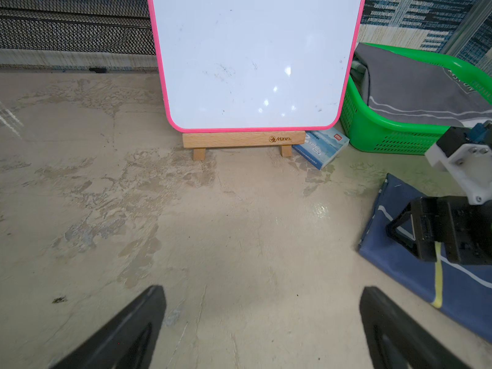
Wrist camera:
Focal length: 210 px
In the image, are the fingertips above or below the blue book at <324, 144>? In the image, the fingertips are below the blue book at <324, 144>.
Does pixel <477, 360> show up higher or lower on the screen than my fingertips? In the picture, pixel <477, 360> appears lower than the fingertips.
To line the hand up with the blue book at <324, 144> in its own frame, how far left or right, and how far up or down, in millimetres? Shift 111 mm right and 31 mm down.
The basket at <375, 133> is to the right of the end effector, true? Yes.
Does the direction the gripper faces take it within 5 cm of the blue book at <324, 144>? No.
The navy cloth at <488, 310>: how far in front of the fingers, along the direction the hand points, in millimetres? Roughly 104 mm ahead of the tips.
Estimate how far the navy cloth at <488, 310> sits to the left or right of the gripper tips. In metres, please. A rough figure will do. 0.29 m right, roughly.
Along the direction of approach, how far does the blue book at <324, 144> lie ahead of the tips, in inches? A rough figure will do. Close to 12 in.
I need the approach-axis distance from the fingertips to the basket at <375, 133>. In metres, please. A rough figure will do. It's 0.29 m.
